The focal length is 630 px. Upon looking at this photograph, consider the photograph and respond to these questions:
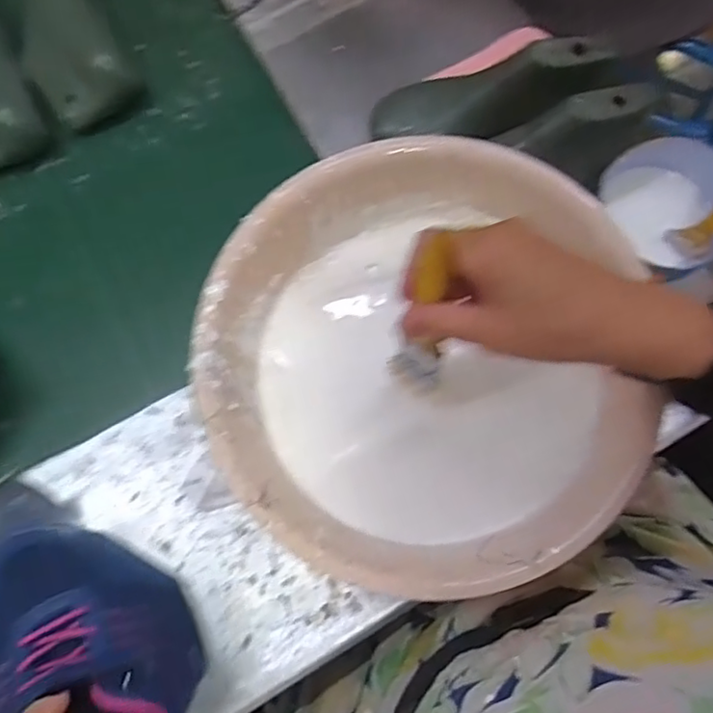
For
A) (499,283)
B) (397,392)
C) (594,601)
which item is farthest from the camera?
(397,392)

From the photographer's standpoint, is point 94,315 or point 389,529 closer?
point 389,529

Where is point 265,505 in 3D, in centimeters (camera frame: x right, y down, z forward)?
(-5.7, 9.5, 39.8)

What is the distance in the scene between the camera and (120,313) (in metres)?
0.61

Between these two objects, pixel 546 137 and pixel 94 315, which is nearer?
pixel 546 137

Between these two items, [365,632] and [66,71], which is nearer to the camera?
[365,632]

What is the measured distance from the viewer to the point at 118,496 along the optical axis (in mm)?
532

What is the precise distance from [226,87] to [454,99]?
0.777 ft

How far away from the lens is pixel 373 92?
62.2cm

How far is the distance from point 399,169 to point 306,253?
9.8cm

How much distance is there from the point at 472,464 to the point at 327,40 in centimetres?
44.4

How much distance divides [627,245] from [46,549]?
0.47 m

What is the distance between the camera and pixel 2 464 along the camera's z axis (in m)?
0.57

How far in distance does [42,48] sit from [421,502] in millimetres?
567

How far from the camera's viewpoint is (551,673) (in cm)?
27.9

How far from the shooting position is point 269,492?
41.1 cm

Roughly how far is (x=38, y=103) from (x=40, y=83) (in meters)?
0.02

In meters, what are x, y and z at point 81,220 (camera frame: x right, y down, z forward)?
(-0.265, -0.131, 0.634)

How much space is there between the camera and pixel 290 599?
498 mm

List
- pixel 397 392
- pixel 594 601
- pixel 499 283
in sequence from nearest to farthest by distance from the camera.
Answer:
pixel 499 283
pixel 594 601
pixel 397 392

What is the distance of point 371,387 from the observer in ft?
1.63

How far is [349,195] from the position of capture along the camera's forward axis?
1.570 ft

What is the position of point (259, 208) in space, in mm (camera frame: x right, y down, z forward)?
(-67, -103, 450)
